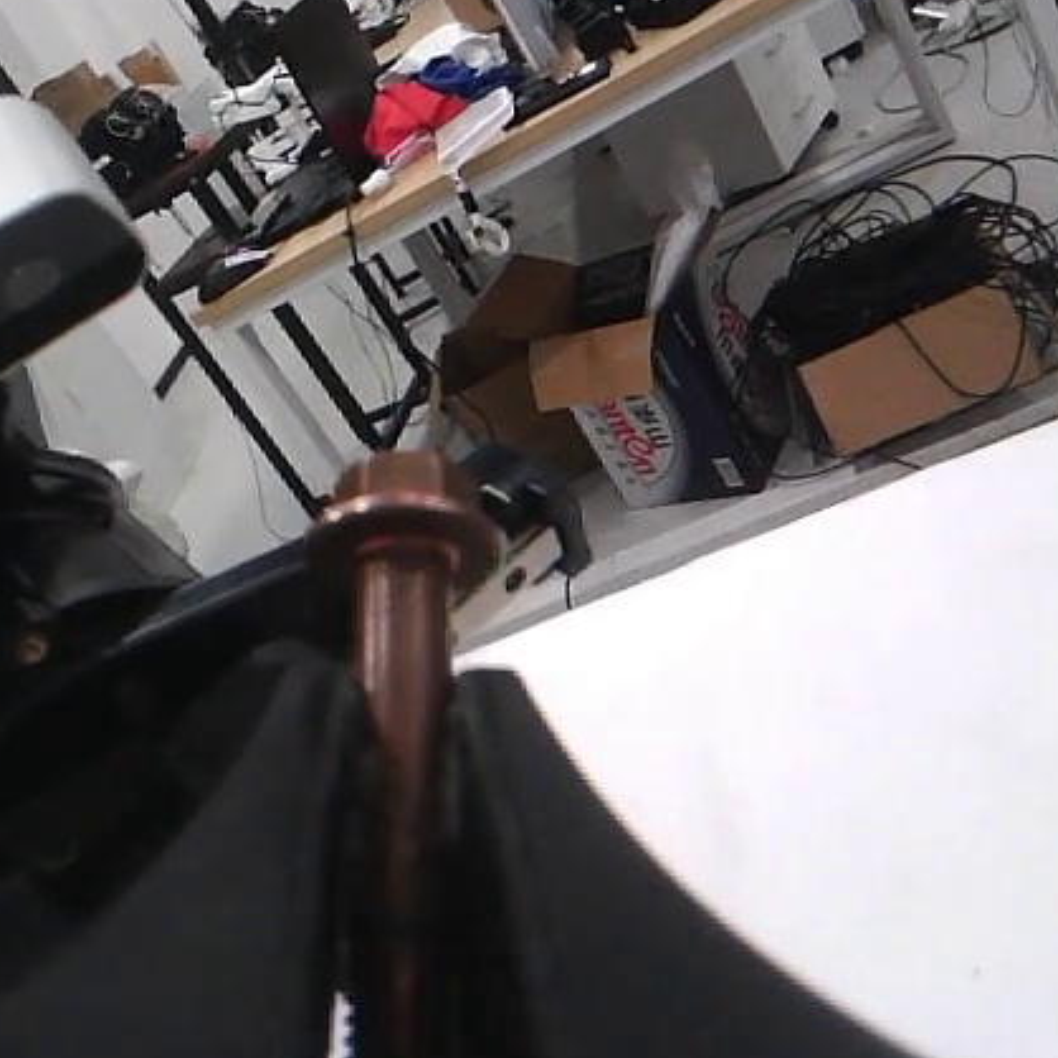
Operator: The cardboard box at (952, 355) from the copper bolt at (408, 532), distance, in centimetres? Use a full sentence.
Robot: The real-world distance between the cardboard box at (952, 355) and the copper bolt at (408, 532) is approximately 189.2 cm.
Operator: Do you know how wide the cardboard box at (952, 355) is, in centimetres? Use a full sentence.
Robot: The cardboard box at (952, 355) measures 15.5 cm across.
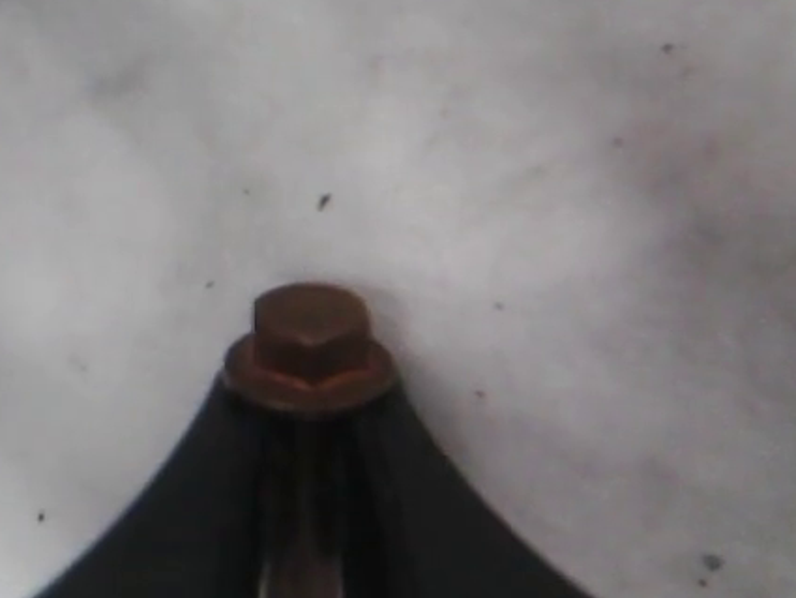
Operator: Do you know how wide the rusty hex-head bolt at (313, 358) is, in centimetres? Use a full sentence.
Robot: The rusty hex-head bolt at (313, 358) measures 1.8 cm across.
